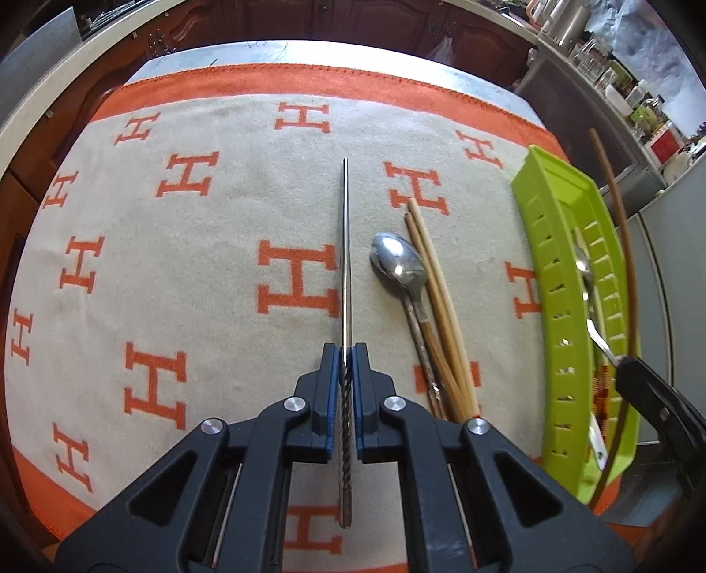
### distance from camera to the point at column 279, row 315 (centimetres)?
14.4

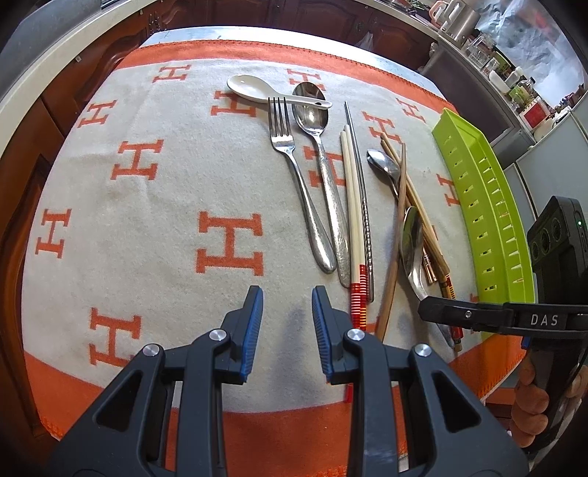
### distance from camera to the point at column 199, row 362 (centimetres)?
6.2

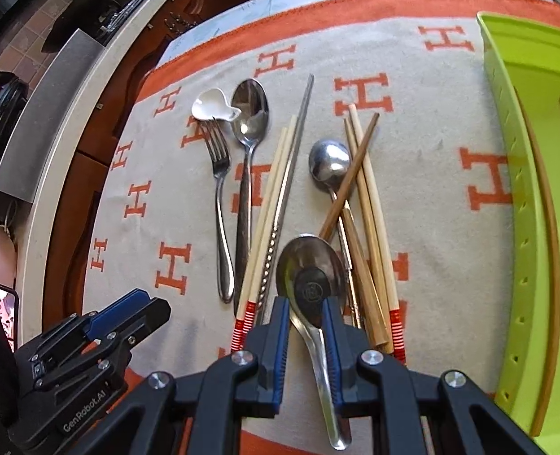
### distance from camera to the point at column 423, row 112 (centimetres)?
16.6

